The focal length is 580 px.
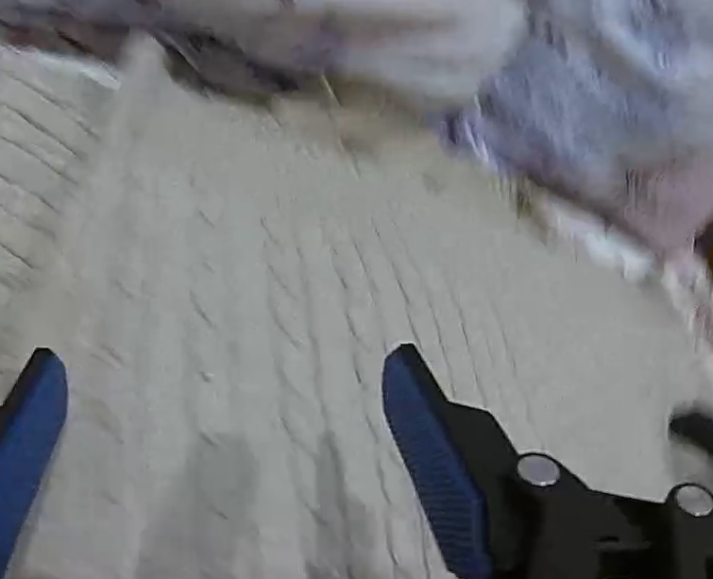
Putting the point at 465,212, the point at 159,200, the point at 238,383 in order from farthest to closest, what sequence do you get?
the point at 465,212
the point at 159,200
the point at 238,383

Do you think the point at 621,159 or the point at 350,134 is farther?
the point at 621,159

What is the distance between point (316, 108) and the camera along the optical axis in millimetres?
270

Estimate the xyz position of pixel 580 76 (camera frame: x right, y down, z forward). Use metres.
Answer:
(0.168, -0.144, 0.378)

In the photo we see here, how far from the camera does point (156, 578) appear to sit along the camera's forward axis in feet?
0.41

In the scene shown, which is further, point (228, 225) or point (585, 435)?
point (585, 435)

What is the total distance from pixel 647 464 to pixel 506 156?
9.36 inches

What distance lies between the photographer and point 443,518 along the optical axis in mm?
93

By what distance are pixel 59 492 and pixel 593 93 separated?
1.351ft

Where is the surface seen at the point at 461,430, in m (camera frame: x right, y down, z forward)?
(0.019, 0.024, 0.097)

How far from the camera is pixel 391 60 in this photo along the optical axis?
0.27m

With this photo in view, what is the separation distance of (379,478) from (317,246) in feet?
0.32

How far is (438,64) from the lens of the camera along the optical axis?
288mm

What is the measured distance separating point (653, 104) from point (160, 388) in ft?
1.38

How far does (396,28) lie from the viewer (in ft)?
0.86

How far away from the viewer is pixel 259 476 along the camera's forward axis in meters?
0.16

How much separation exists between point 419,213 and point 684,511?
0.23m

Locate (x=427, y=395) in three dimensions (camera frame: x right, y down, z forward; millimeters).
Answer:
(14, 20, 106)

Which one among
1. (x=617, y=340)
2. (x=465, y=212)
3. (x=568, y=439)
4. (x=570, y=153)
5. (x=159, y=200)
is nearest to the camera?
(x=159, y=200)

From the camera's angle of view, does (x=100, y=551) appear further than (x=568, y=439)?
No

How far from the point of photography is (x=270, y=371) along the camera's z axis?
186 millimetres

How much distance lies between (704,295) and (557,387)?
0.52 meters

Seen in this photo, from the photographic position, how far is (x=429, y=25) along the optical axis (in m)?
0.27
